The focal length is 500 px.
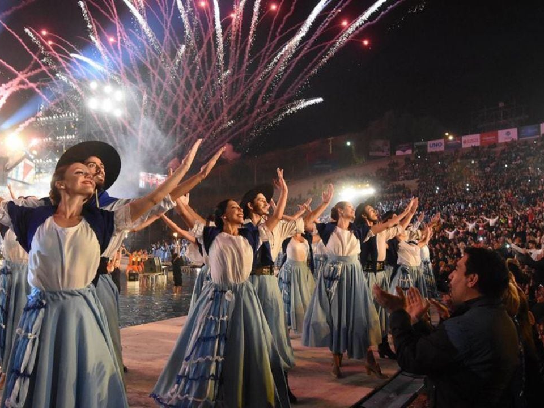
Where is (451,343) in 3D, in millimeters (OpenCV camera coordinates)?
(887, 689, 2500)

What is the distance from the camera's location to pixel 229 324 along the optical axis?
170 inches

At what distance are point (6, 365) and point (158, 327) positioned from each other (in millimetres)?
4272

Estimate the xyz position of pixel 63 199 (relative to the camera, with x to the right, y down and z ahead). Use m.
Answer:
(-1.28, -0.03, 3.02)

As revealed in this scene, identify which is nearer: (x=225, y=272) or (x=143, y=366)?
(x=225, y=272)

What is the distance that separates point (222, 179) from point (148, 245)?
13941mm

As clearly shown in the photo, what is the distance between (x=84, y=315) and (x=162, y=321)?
7.44 m

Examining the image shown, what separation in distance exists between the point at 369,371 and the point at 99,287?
336 cm

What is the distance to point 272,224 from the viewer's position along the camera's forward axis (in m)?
4.99

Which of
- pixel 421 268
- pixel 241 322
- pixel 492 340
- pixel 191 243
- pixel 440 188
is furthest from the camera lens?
pixel 440 188

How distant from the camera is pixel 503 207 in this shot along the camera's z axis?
2393 cm

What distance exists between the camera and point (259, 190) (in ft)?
19.9

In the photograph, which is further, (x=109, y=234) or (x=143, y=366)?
(x=143, y=366)

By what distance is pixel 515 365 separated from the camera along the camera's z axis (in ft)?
8.25

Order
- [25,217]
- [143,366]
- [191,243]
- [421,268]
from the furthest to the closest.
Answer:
[421,268], [143,366], [191,243], [25,217]

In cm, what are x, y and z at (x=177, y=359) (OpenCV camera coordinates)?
(-84, 139, 442)

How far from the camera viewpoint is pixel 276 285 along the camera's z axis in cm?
559

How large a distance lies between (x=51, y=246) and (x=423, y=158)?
43.2 m

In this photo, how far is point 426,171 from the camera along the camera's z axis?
129ft

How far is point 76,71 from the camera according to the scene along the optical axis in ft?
102

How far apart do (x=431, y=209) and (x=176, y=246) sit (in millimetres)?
15734

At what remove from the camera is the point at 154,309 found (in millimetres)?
12247

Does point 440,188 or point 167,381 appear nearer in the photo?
point 167,381
